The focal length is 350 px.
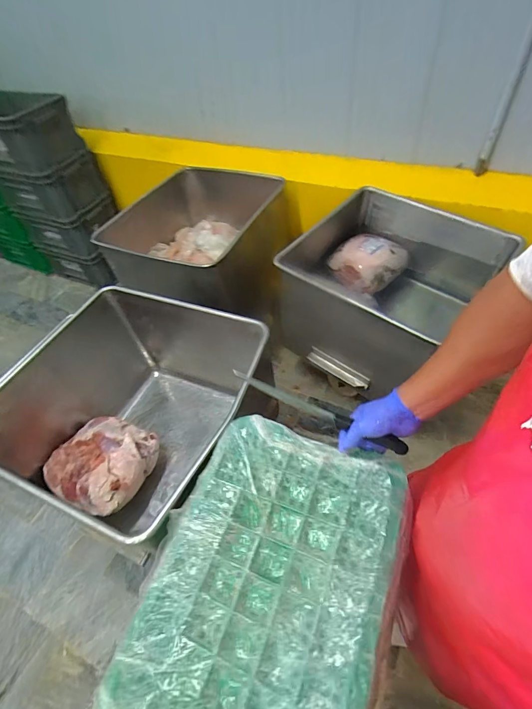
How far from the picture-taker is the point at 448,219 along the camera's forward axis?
4.425 ft

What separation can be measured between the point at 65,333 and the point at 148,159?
1.206 meters

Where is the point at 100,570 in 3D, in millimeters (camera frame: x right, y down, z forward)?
(-599, 783, 1275)

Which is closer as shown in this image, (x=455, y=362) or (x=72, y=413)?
(x=455, y=362)

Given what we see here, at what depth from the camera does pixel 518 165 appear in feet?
3.843

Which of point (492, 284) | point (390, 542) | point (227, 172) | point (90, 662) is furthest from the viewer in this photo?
point (227, 172)

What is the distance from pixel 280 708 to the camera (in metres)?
0.471

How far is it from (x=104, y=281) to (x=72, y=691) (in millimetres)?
2049

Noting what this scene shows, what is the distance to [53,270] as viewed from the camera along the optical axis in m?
2.375

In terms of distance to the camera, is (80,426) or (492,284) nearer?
(492,284)

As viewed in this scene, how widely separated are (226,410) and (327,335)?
51.3cm

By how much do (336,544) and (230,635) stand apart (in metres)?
0.208

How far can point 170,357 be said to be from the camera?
1.440m

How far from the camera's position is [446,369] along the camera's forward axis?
501 millimetres

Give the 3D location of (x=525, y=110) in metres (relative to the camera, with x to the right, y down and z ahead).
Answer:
(0.787, -0.740, 1.067)

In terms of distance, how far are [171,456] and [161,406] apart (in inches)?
9.69

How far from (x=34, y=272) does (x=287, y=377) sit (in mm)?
1903

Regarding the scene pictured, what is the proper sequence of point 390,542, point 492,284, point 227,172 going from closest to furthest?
point 492,284
point 390,542
point 227,172

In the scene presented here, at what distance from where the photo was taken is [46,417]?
1197 mm

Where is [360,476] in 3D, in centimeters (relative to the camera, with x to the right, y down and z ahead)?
(16.7, 21.6, 62.4)

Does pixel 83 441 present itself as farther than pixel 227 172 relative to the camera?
No

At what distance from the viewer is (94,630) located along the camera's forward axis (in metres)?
1.170

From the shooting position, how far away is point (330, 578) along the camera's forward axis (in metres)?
0.546
